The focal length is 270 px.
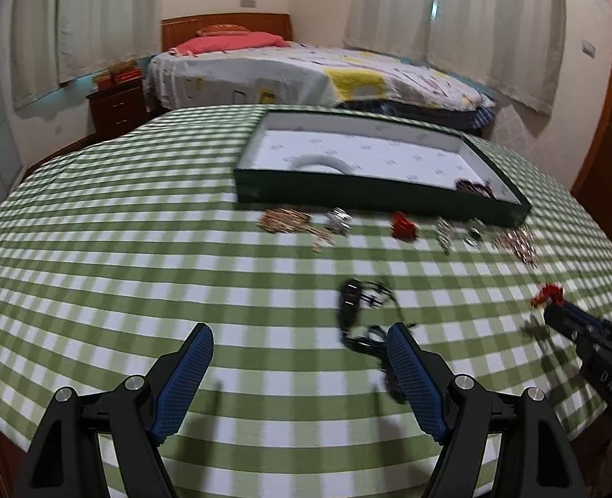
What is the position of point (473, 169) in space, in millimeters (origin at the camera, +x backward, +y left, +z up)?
(-359, -264, 126)

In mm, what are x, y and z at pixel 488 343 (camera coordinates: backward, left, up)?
(-154, -130, -66)

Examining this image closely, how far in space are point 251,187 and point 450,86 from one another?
1.444 metres

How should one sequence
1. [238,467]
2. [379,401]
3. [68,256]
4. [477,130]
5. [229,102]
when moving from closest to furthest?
1. [238,467]
2. [379,401]
3. [68,256]
4. [229,102]
5. [477,130]

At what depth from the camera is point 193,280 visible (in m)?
0.181

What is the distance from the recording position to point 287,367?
142 millimetres

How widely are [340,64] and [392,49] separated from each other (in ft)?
4.376

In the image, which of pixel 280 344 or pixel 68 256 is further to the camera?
pixel 68 256

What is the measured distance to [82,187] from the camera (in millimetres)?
275

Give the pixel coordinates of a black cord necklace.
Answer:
[349, 300]

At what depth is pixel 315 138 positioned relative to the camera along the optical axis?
1.239ft

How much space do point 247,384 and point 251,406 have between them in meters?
0.013

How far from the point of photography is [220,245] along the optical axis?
0.683 ft

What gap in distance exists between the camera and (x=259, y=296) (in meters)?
0.176

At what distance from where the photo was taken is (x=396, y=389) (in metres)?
0.134

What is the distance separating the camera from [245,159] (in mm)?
271

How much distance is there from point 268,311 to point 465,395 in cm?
12.8

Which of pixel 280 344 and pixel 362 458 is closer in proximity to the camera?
pixel 362 458
